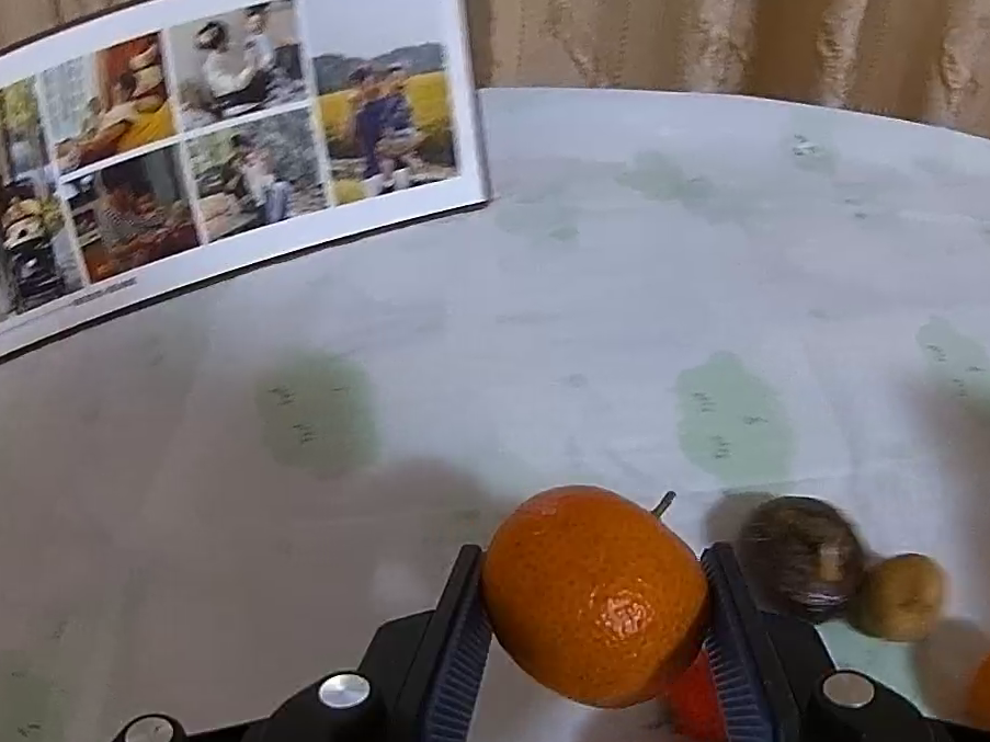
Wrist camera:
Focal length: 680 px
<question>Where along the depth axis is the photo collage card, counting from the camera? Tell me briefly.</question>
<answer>0.24 m, roughly.</answer>
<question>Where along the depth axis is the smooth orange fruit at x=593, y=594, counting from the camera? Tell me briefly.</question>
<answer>0.10 m, roughly.</answer>
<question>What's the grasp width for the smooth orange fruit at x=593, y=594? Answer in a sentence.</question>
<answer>It measures about 0.04 m.</answer>
